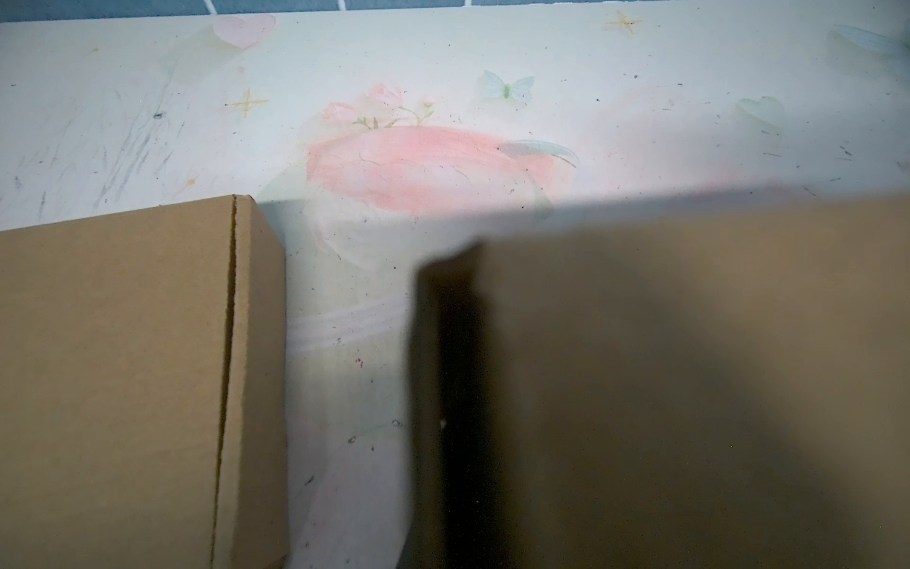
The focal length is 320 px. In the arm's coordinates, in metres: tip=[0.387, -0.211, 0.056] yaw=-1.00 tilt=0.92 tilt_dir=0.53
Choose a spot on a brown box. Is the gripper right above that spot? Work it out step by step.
Brown box: pixel (143, 471)
Where the gripper would land: (433, 490)
Error right in the image: about -0.096 m
Error up in the image: about 0.007 m
Image right, in the arm's axes = (cos(yaw), sin(yaw)) = (cos(-1.00), sin(-1.00)) = (0.540, -0.841)
Image up, in the arm's axes = (-sin(yaw), cos(yaw)) = (0.841, 0.540)
Move = error right * image right + error up * image up = -0.096 * (0.540, -0.841) + 0.007 * (0.841, 0.540) = (-0.046, 0.085) m
New position = tip + move = (0.387, -0.211) + (-0.046, 0.085) = (0.341, -0.126) m
Length of the move = sqrt((-0.046)^2 + 0.085^2) = 0.097 m
Lined up (within 0.02 m)? 0.097 >= 0.02, so no
